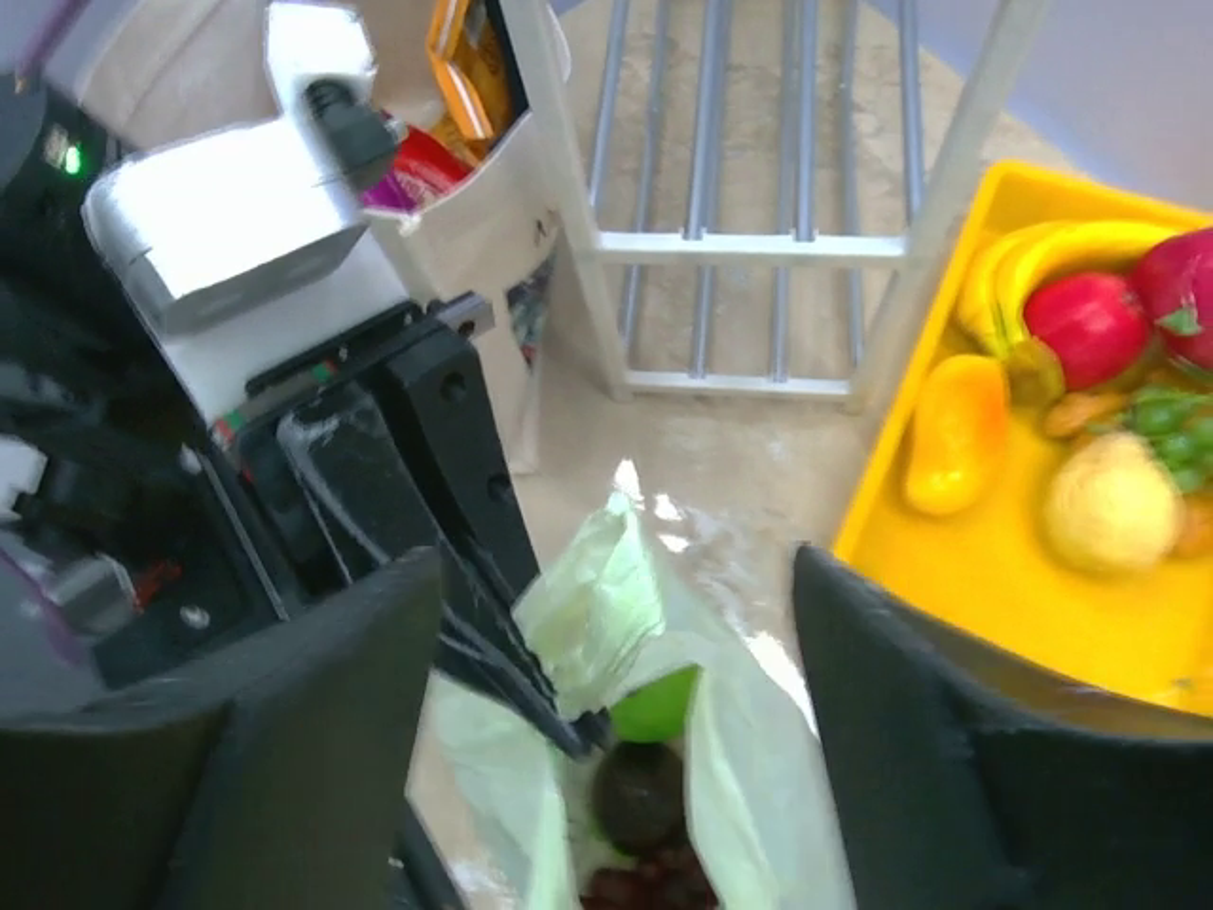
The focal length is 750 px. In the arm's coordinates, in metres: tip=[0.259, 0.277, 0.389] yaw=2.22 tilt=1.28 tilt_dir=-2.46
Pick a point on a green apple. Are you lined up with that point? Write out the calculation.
Green apple: pixel (658, 704)
Going straight down, the gripper lands at: (614, 556)
Gap right in the image ≈ -0.007 m, ignoring height (the point only appears right of the landing spot because of the viewpoint)
Gap up in the image ≈ -0.005 m
Image right, in the arm's axes = (cos(yaw), sin(yaw)) = (cos(2.22), sin(2.22)) = (-0.605, 0.797)
Image up, in the arm's axes = (-sin(yaw), cos(yaw)) = (-0.797, -0.605)
Move = gap right × image right + gap up × image up = -0.007 × (-0.605, 0.797) + (-0.005) × (-0.797, -0.605) = (0.008, -0.003) m
New position = tip + move = (0.259, 0.277) + (0.008, -0.003) = (0.267, 0.274) m
Distance to move = √(0.008² + (-0.003)²) = 0.009 m
Lined up (within 0.02 m)? 0.009 < 0.02, so yes
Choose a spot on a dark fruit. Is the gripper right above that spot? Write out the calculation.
Dark fruit: pixel (643, 797)
Going straight down, the gripper lands at: (614, 556)
Gap right in the image ≈ -0.020 m, ignoring height (the point only appears right of the landing spot because of the viewpoint)
Gap up in the image ≈ -0.051 m
Image right, in the arm's axes = (cos(yaw), sin(yaw)) = (cos(2.22), sin(2.22)) = (-0.605, 0.797)
Image up, in the arm's axes = (-sin(yaw), cos(yaw)) = (-0.797, -0.605)
Move = gap right × image right + gap up × image up = -0.020 × (-0.605, 0.797) + (-0.051) × (-0.797, -0.605) = (0.053, 0.015) m
New position = tip + move = (0.259, 0.277) + (0.053, 0.015) = (0.312, 0.292) m
Distance to move = √(0.053² + 0.015²) = 0.055 m
Lined up (within 0.02 m)? 0.055 ≥ 0.02, so no
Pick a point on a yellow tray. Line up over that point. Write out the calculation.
Yellow tray: pixel (912, 569)
Going straight down, the gripper lands at: (614, 556)
Gap right in the image ≈ 0.160 m
Gap up in the image ≈ 0.090 m
Image right, in the arm's axes = (cos(yaw), sin(yaw)) = (cos(2.22), sin(2.22)) = (-0.605, 0.797)
Image up, in the arm's axes = (-sin(yaw), cos(yaw)) = (-0.797, -0.605)
Move = gap right × image right + gap up × image up = 0.160 × (-0.605, 0.797) + 0.090 × (-0.797, -0.605) = (-0.169, 0.073) m
New position = tip + move = (0.259, 0.277) + (-0.169, 0.073) = (0.090, 0.350) m
Distance to move = √((-0.169)² + 0.073²) = 0.184 m
Lined up already (within 0.02 m)? 0.184 ≥ 0.02, so no
